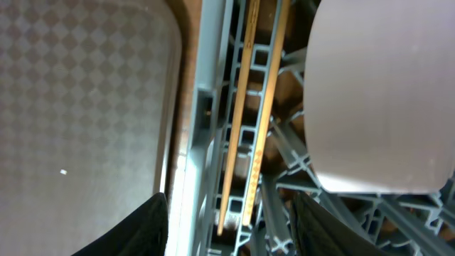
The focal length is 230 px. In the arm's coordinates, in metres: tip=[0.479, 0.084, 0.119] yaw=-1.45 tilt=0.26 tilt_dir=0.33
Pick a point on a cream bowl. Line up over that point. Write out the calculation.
Cream bowl: pixel (376, 92)
Going straight down, the gripper lands at: (232, 145)
Gap right in the image ≈ 0.060 m
Gap up in the image ≈ 0.048 m
Image right, in the arm's axes = (cos(yaw), sin(yaw)) = (cos(-1.45), sin(-1.45)) = (0.121, -0.993)
Image up, in the arm's axes = (-sin(yaw), cos(yaw)) = (0.993, 0.121)
Move = gap right × image right + gap up × image up = 0.060 × (0.121, -0.993) + 0.048 × (0.993, 0.121) = (0.055, -0.054) m
Target = tip + move = (0.479, 0.084) + (0.055, -0.054) = (0.534, 0.030) m
Distance to move = √(0.055² + (-0.054)²) = 0.077 m
Already lined up (within 0.02 m)? 0.077 ≥ 0.02, so no
